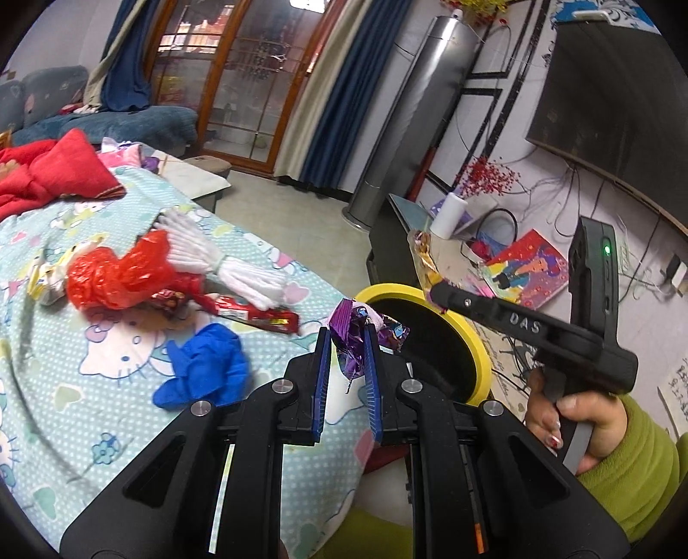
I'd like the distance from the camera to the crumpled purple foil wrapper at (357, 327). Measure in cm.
That's 12.2 cm.
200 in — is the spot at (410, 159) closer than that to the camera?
yes
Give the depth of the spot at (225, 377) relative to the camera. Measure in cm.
16.5 cm from the camera.
